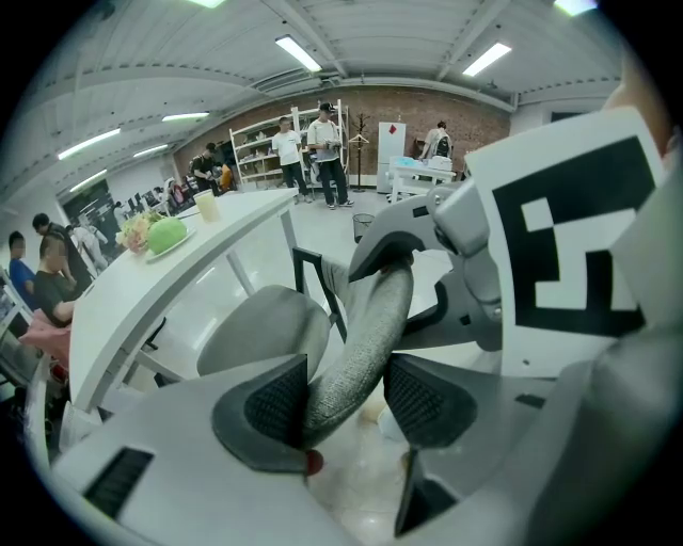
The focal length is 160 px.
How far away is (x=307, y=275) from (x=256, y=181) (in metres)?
4.189

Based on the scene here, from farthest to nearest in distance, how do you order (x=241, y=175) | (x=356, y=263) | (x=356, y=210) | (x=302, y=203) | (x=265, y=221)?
1. (x=241, y=175)
2. (x=302, y=203)
3. (x=356, y=210)
4. (x=265, y=221)
5. (x=356, y=263)

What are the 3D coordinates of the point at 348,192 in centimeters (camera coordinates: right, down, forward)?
(13.3, -188.8, 344.2)

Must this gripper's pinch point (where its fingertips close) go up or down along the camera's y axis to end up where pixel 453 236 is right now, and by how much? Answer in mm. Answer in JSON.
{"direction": "up", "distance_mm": 76}

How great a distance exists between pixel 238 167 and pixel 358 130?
326.7 cm

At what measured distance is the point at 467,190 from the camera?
0.232 feet

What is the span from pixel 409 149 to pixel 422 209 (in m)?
4.242

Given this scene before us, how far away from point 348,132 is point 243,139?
292.4 centimetres

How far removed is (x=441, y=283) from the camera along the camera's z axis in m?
0.103

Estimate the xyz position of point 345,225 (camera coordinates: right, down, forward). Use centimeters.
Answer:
(3.5, -66.3, 210.7)

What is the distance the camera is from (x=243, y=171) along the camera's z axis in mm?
3638

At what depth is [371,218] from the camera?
1599mm

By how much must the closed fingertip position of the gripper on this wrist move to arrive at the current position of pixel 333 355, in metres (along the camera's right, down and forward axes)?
(-0.059, 0.406, 0.740)

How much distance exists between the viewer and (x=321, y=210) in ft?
8.577

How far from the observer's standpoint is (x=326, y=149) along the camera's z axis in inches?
82.72

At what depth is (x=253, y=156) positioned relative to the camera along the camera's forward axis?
131.98 inches

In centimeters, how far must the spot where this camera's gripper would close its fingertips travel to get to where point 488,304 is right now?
9.2

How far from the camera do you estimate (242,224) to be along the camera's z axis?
1.175 ft

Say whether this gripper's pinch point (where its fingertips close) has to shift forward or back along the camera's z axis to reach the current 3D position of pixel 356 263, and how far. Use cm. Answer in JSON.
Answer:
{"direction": "forward", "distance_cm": 4.9}

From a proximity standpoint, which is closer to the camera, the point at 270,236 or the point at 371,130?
the point at 270,236

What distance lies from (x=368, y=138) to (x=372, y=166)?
0.667 meters

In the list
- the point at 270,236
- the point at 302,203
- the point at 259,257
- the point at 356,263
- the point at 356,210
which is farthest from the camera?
the point at 302,203

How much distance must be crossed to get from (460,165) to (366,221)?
11.320 feet

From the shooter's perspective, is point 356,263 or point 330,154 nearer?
point 356,263

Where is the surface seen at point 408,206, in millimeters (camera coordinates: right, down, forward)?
(48, -50, 108)

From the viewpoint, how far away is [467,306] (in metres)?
0.089

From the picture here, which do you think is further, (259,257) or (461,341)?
(259,257)
